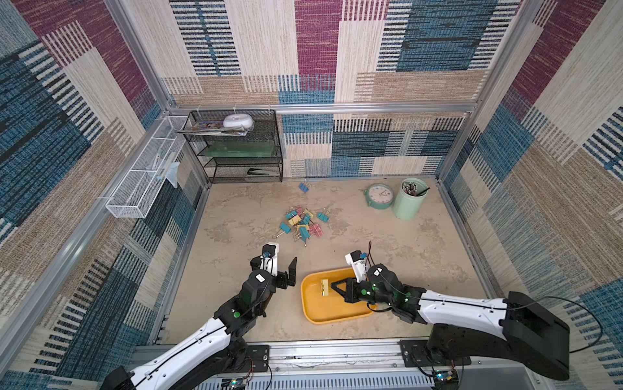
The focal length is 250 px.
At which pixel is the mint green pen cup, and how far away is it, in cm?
(407, 203), 99.0 cm
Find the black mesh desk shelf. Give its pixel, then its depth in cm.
(241, 146), 109.1 cm
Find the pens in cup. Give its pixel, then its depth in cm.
(412, 189), 95.1 cm
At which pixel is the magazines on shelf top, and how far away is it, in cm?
(213, 127), 93.3 cm
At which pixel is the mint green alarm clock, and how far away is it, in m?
(377, 196), 1.125 m
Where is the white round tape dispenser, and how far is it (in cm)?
(235, 121), 91.3 cm
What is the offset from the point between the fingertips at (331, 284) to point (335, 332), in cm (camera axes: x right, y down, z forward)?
1.3, 15.8, 0.6
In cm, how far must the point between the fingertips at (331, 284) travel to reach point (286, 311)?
19.1
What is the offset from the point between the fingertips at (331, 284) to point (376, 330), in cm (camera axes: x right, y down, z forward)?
14.8, 15.0, 0.9
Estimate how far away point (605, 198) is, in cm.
56.0
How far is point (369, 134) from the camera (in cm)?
108.3
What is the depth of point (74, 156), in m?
0.586
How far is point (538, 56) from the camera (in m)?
0.716
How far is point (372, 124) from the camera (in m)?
1.049
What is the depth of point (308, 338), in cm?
79.1
